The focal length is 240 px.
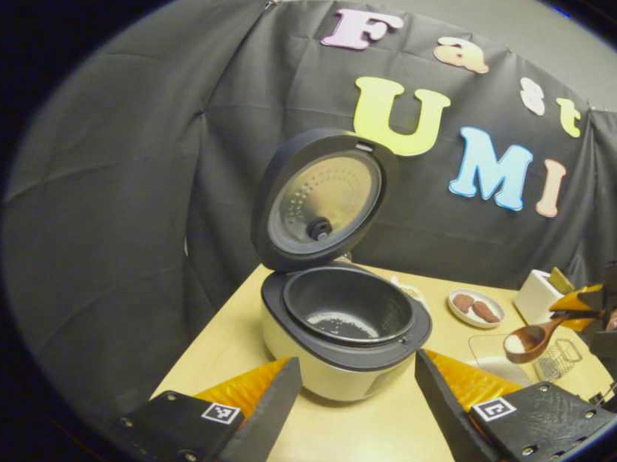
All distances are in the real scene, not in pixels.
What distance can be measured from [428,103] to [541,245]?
937 mm

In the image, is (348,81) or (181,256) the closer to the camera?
(348,81)

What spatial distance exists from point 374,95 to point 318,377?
900 mm

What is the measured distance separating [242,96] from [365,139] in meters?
0.69

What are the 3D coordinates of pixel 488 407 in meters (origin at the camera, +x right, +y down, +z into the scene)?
(0.063, 0.076, 0.044)

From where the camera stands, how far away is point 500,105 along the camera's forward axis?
60.4 centimetres

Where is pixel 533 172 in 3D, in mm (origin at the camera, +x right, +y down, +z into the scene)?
(954, -325, 658)

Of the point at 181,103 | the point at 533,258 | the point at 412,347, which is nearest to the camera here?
the point at 412,347

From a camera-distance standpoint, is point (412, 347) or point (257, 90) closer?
point (412, 347)

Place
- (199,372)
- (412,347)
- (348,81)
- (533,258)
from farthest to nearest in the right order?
1. (533,258)
2. (348,81)
3. (199,372)
4. (412,347)

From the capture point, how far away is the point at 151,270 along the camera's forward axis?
2.250ft

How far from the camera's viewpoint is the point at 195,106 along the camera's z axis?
0.69 meters

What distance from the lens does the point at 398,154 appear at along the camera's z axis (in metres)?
0.74

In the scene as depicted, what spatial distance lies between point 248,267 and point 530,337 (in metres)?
0.94

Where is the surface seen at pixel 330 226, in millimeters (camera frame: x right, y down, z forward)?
(38, -10, 418)

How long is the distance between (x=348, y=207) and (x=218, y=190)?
23.96 inches

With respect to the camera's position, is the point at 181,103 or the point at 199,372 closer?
the point at 199,372

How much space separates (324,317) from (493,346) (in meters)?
0.46

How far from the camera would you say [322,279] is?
0.45 metres

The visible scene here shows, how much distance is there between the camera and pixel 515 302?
60.4 cm

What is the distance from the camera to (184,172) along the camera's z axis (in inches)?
29.85

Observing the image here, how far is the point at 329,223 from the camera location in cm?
41.9

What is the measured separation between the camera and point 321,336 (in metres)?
0.28
